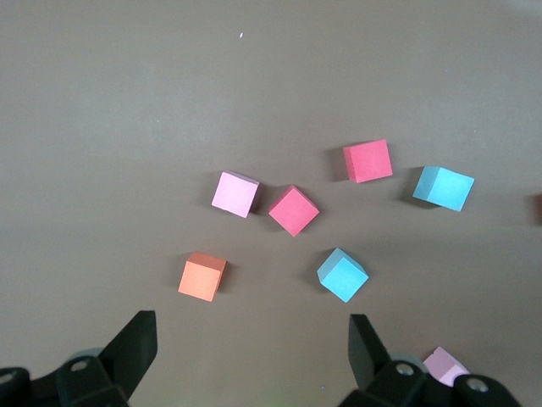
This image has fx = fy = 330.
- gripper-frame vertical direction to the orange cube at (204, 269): down
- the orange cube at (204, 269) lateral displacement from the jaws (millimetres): left: 110
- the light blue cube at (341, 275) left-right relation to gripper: right
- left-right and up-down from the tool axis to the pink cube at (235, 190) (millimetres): left: 52 and up: 57
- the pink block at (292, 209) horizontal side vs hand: right
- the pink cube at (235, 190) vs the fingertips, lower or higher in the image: higher
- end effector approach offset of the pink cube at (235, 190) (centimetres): 38.2
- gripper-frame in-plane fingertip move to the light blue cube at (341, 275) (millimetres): right: 126 and down: 89
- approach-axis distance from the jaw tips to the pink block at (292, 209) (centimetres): 38.2
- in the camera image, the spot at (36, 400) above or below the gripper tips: below
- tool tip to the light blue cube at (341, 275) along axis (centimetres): 39.3
